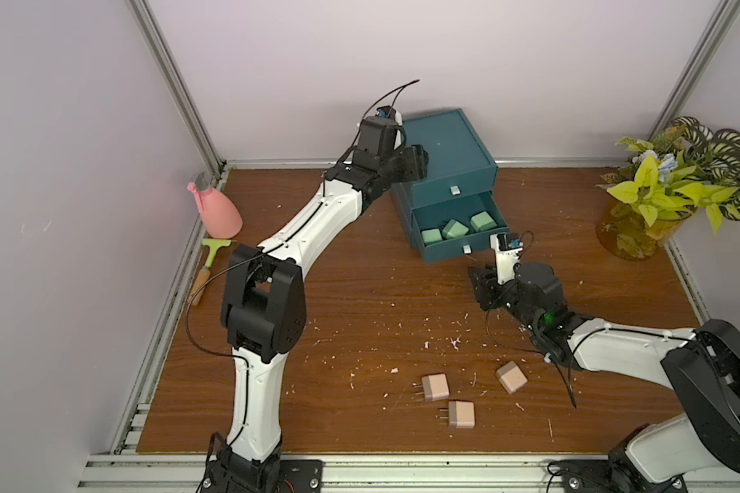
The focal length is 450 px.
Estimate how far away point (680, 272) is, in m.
1.066
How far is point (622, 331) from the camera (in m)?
0.599
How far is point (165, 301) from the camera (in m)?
1.036
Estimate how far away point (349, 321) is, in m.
0.944
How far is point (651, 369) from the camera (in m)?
0.531
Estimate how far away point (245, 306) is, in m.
0.562
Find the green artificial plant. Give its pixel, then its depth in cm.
(689, 166), 87.1 cm
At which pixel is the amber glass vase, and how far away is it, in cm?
(644, 218), 80.2 cm
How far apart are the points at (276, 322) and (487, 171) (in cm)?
55.1
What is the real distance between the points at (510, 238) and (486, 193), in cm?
21.2
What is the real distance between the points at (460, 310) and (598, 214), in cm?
44.1
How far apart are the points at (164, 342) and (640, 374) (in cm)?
89.1
